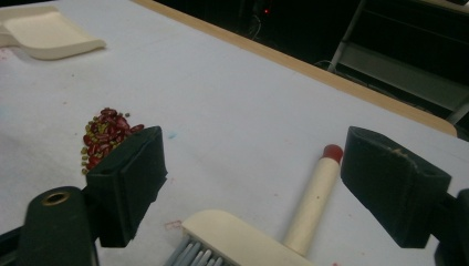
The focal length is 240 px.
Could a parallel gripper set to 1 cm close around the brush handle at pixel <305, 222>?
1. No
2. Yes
1.

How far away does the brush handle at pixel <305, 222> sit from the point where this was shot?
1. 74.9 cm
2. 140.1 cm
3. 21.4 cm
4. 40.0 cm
3.

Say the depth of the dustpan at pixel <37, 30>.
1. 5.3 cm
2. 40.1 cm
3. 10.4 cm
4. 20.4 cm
2.

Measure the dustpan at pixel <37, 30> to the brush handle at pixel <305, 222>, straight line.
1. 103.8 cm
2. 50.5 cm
2.

